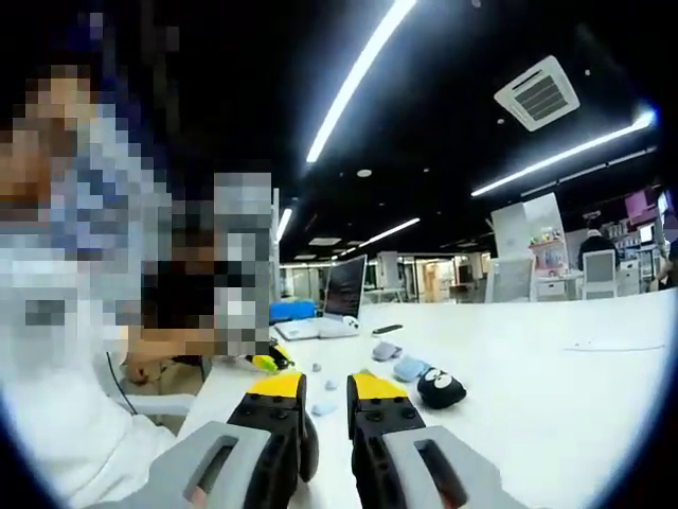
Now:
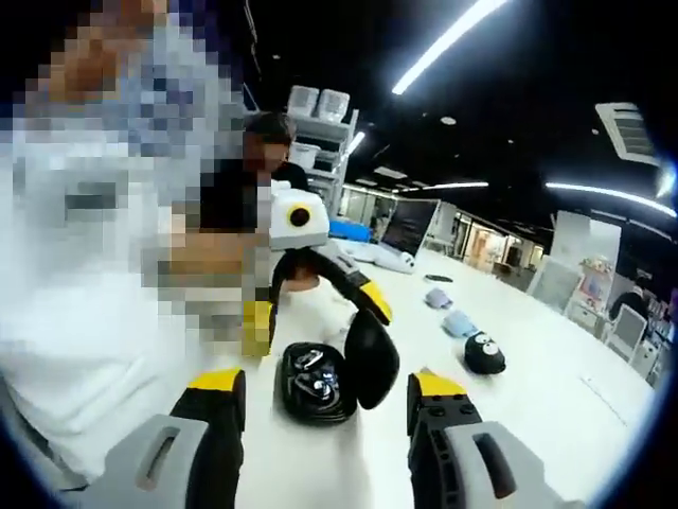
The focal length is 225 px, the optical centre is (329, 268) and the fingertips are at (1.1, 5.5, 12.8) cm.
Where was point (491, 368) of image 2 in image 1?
[449, 399]
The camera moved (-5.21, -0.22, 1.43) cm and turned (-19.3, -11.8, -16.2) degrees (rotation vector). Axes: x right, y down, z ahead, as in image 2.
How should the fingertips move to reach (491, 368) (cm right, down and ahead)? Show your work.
Match in image 1: (449, 399)
Lens distortion: too large to triangulate
Depth by eye ≈ 19.2 cm
Right of the camera ≈ 18.8 cm
Down from the camera ≈ 11.6 cm
From the fingertips = (right, down, depth) − fingertips = (18.8, 11.6, 19.2) − (1.1, 5.5, 12.8) = (17.7, 6.1, 6.4) cm
Between the fingers? no
